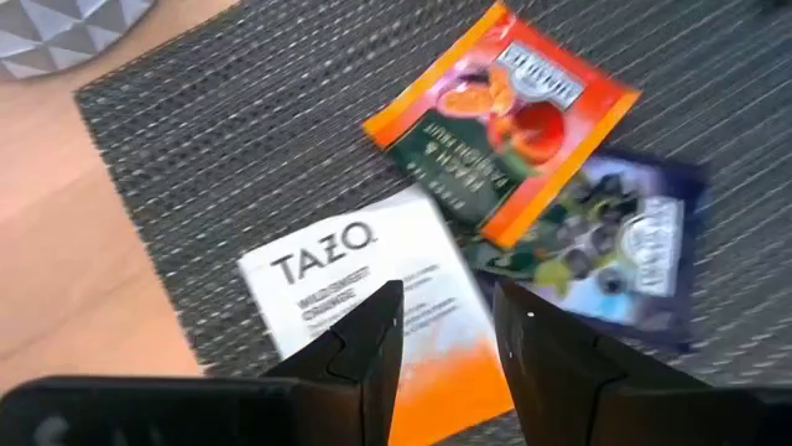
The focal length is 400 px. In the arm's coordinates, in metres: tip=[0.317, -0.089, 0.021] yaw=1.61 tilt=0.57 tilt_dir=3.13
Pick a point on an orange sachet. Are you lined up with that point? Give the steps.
Orange sachet: pixel (506, 124)
Where the gripper would land: (428, 301)
Error right in the picture: about 0.028 m
Error up in the picture: about 0.061 m
Picture right, in the arm's axes = (cos(yaw), sin(yaw)) = (cos(1.61), sin(1.61)) = (-0.039, 0.999)
Picture up, in the arm's axes = (-sin(yaw), cos(yaw)) = (-0.999, -0.039)
Move = error right * picture right + error up * picture up = 0.028 * (-0.039, 0.999) + 0.061 * (-0.999, -0.039) = (-0.062, 0.026) m
Target = tip + move = (0.317, -0.089) + (-0.062, 0.026) = (0.255, -0.063) m
Length of the move = sqrt((-0.062)^2 + 0.026^2) = 0.067 m
Lined up (within 0.02 m)? 0.067 >= 0.02, so no
